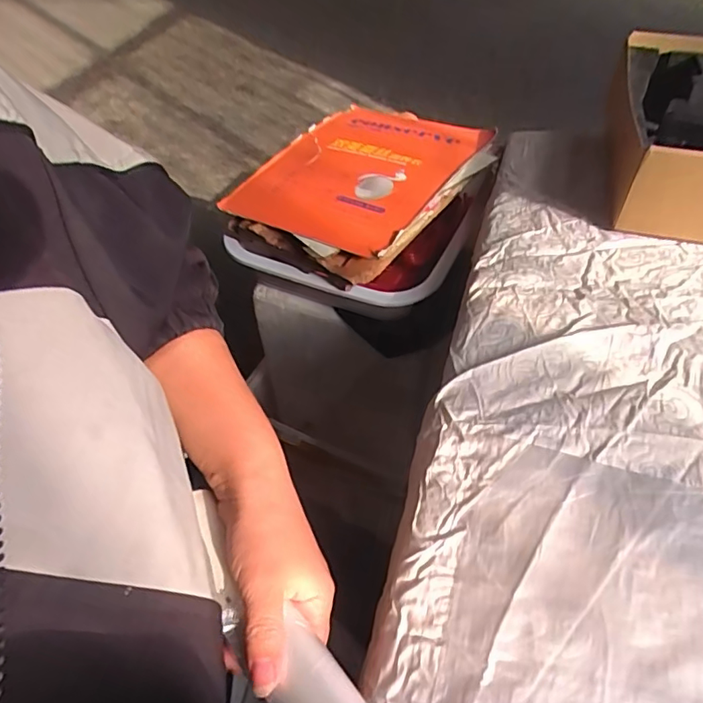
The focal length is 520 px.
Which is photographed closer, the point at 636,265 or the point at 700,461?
the point at 700,461

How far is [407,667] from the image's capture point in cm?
29.5

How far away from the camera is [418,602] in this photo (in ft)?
1.04

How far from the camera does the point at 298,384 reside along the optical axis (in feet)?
2.58

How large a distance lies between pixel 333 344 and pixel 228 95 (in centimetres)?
170.7

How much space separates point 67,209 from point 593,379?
14.80 inches

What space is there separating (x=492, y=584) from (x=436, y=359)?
1.179 ft

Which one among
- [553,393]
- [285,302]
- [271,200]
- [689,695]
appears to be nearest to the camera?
[689,695]

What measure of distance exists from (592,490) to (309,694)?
221 mm

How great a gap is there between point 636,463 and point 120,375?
1.103ft

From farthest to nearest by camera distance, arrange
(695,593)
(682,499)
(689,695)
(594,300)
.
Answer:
(594,300)
(682,499)
(695,593)
(689,695)

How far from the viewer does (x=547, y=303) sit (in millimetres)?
470

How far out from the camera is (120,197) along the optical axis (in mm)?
278

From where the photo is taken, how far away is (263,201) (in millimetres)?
639

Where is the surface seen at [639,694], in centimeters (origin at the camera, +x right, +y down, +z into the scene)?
(15.5, 18.4, 28.1)

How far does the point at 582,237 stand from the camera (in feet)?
1.73

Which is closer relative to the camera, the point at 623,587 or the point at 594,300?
the point at 623,587

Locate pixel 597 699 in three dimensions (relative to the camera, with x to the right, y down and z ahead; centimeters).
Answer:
(13.2, 18.6, 28.0)

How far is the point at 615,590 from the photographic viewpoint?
1.030ft

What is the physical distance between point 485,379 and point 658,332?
154mm

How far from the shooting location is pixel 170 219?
0.30m

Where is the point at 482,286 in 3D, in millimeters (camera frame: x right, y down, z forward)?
(124, -61, 496)

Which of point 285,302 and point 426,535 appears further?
point 285,302
